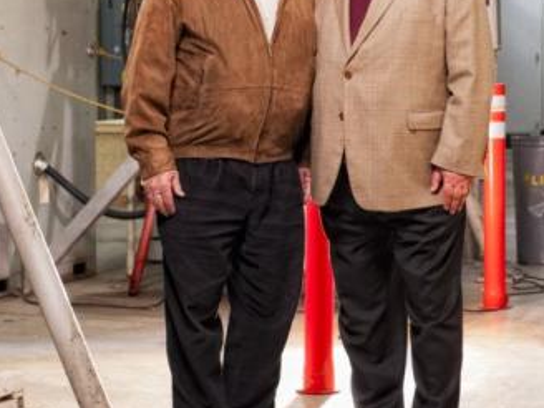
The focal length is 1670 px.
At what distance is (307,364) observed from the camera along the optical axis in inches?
233

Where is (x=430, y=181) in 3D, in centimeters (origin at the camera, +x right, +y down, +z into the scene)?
(43, -6, 453)

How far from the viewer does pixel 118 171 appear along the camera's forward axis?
768cm

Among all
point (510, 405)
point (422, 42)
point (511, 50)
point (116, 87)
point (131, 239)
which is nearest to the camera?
point (422, 42)

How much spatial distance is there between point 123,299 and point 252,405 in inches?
140

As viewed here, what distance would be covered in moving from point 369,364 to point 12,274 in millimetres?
4151

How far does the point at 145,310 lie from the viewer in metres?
7.98

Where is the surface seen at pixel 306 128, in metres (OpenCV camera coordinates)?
(0.10, -0.21, 4.76)

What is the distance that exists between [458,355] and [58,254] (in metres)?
3.99

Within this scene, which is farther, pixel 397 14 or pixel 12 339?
pixel 12 339

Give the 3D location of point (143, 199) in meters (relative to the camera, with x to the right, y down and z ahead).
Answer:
(-0.67, -0.02, 8.86)

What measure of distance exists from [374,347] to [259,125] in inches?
28.6

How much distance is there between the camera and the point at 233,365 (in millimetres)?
4768

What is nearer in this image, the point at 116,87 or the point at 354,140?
the point at 354,140

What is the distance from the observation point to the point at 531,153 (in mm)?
9798

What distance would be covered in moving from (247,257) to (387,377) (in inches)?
21.0

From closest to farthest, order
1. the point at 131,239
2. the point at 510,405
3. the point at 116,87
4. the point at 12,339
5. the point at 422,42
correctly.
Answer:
the point at 422,42, the point at 510,405, the point at 12,339, the point at 131,239, the point at 116,87

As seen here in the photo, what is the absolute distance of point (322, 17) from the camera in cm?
470

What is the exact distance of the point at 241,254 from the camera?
473 centimetres

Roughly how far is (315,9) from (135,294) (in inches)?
153

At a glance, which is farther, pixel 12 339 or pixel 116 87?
pixel 116 87

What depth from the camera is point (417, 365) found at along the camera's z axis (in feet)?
15.3

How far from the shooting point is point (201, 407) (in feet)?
15.4
